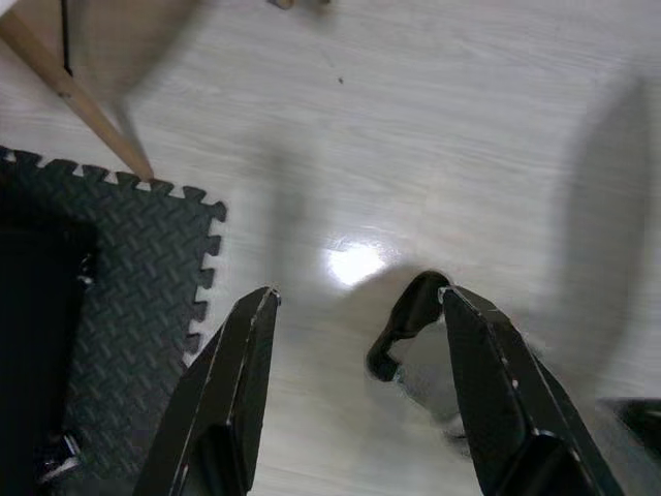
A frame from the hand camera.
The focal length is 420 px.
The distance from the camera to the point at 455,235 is 673 millimeters.
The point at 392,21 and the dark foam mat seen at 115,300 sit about 639 millimeters from each other.
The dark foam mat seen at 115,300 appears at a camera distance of 672 millimeters.
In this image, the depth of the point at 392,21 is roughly 688 millimeters.
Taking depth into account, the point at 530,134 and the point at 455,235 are 201 millimeters apart.
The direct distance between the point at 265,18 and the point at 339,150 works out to 253 millimeters.
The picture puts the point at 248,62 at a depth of 689 millimeters.
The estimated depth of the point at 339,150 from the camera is 685 millimeters.
